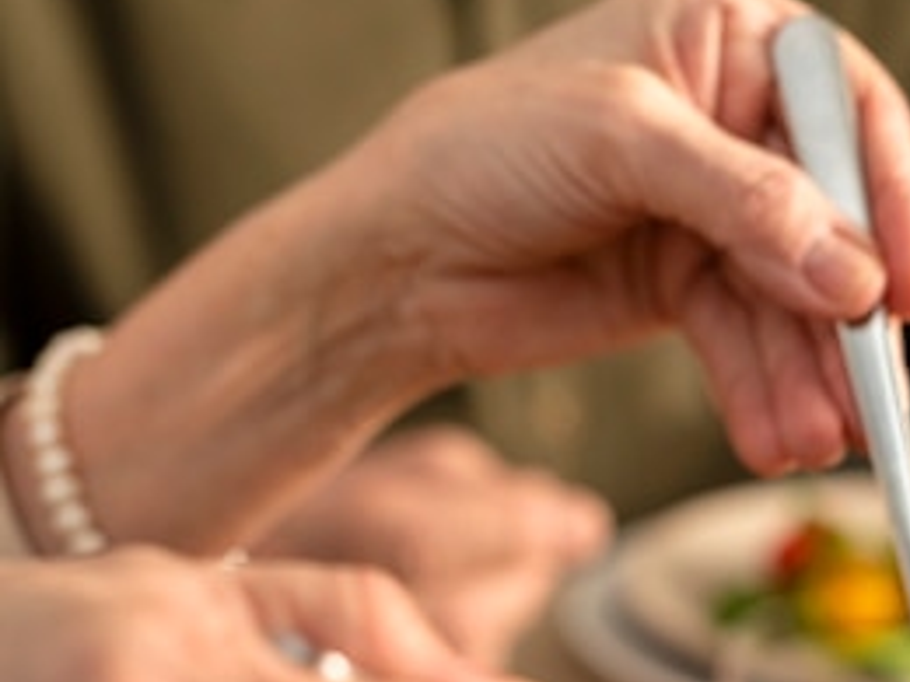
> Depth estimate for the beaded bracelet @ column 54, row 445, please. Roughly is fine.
1.09 meters
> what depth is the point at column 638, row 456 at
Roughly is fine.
1.76 meters
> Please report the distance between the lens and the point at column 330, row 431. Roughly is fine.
1.10 meters
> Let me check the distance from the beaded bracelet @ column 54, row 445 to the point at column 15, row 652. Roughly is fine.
0.22 meters
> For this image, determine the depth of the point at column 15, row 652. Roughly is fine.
0.88 meters
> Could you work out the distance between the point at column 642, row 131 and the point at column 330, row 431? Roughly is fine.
0.14 meters
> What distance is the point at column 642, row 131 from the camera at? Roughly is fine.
0.99 meters
